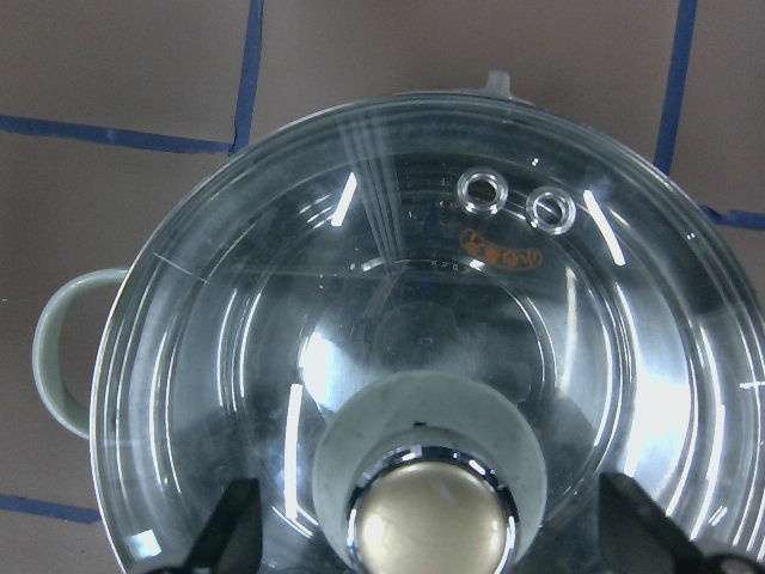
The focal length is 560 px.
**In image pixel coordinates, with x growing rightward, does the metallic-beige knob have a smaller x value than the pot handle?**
No.

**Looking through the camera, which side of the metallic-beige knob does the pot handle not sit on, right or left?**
Right.

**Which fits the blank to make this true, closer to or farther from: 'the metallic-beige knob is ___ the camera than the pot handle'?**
Closer to.

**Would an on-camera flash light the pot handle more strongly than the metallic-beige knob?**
No.

